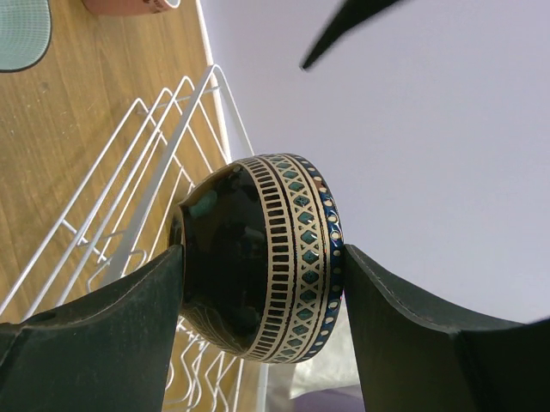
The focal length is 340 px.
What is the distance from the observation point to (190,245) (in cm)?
14.5

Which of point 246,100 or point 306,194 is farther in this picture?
point 246,100

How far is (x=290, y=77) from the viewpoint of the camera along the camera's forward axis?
0.667 metres

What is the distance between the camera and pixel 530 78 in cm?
57.7

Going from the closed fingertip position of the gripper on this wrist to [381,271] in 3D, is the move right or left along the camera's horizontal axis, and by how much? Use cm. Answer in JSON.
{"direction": "right", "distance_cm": 3.9}

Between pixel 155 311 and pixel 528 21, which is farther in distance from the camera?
pixel 528 21

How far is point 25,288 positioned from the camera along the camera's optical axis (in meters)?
0.254

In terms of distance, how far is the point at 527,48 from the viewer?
1.863 feet

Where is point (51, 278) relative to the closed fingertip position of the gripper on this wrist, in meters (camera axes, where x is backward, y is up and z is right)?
(-0.126, -0.039, -0.179)

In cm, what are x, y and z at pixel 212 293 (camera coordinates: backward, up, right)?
(-13.7, -3.5, -2.6)

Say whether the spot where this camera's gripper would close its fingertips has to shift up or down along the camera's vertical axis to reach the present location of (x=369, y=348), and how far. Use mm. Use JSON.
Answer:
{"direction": "down", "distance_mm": 21}

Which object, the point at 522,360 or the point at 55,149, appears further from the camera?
the point at 55,149

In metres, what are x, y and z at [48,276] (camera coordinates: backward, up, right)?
(-0.273, -0.056, -0.187)

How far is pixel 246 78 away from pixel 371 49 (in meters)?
0.249

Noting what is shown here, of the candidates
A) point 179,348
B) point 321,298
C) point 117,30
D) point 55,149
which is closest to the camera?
point 321,298

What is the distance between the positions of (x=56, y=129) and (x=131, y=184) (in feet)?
0.349

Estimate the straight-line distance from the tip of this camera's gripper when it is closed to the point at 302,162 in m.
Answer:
0.047

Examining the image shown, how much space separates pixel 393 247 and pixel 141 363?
0.678 m

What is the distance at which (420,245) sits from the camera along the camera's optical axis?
69.8 cm

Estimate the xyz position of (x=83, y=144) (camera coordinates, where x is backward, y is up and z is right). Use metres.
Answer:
(-0.326, 0.062, -0.189)

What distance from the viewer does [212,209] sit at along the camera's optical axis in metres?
0.146

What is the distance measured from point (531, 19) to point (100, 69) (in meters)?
0.665

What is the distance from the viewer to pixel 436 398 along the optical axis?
61 millimetres

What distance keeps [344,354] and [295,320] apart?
0.439 meters

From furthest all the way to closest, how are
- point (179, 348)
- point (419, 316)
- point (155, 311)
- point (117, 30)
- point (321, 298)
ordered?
1. point (179, 348)
2. point (117, 30)
3. point (321, 298)
4. point (155, 311)
5. point (419, 316)

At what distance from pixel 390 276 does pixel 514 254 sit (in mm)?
718

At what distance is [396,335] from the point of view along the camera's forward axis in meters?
0.074
